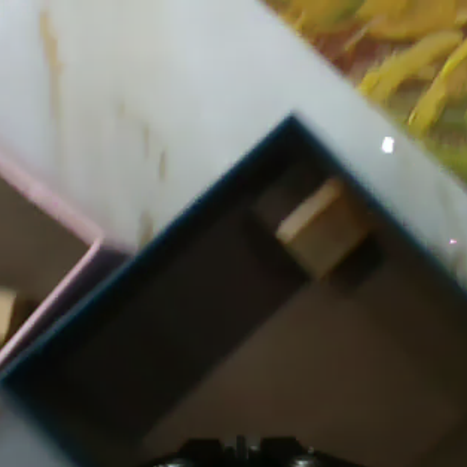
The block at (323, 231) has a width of 3.2 cm.
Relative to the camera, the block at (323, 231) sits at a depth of 27.3 cm.
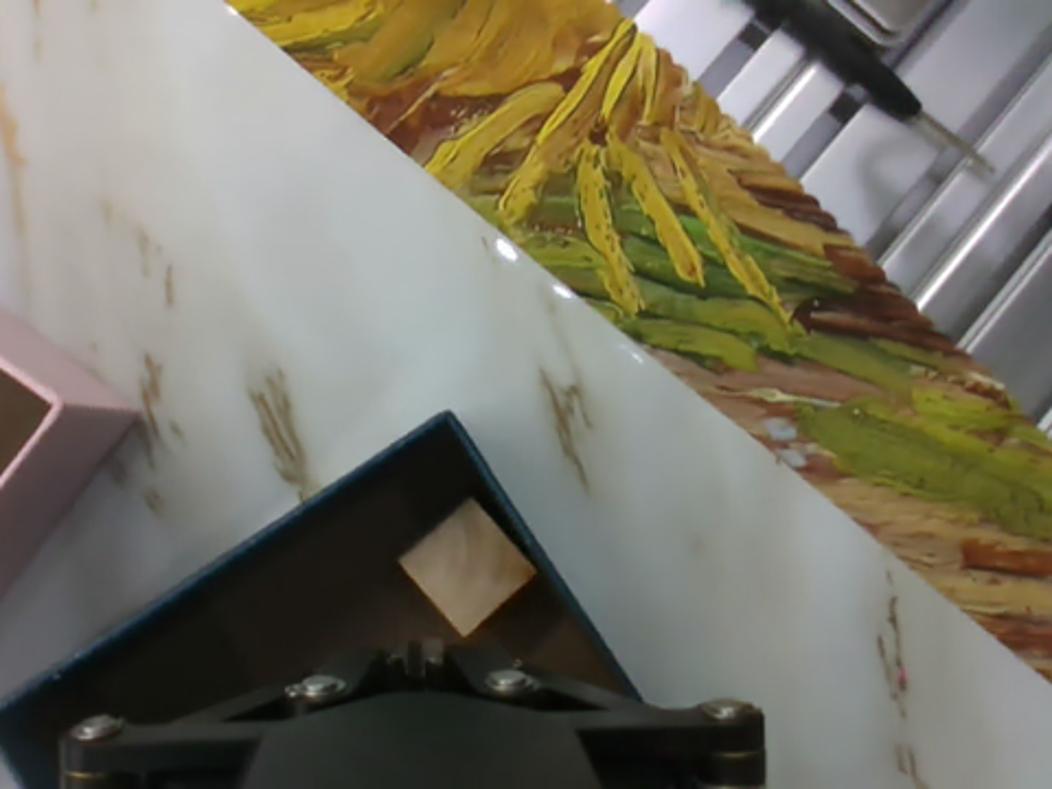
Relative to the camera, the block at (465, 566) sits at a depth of 29.8 cm.
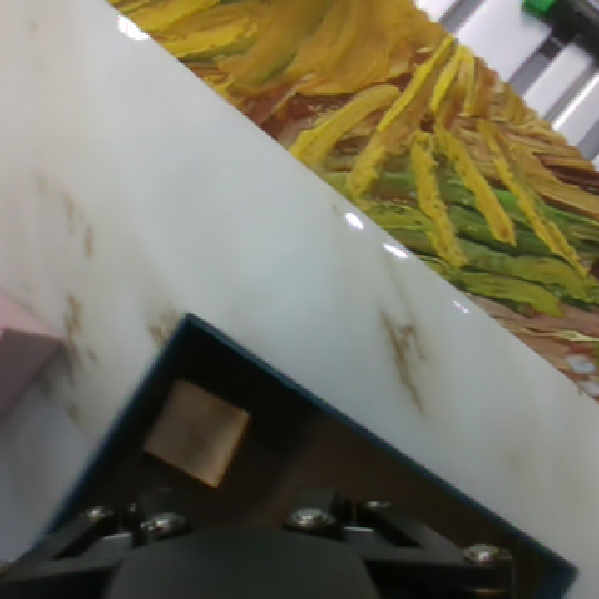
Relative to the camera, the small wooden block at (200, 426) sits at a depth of 29.3 cm.
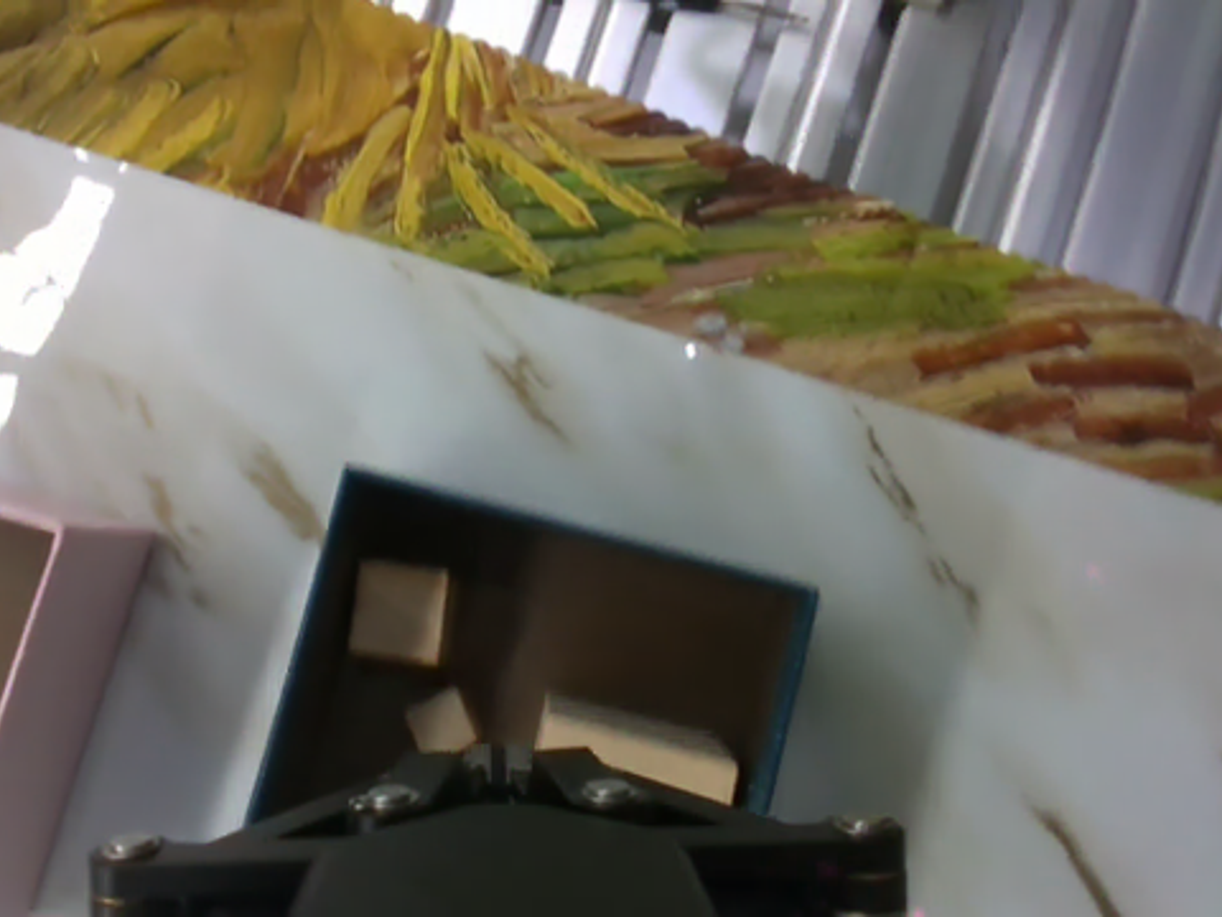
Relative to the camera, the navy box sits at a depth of 40.7 cm.
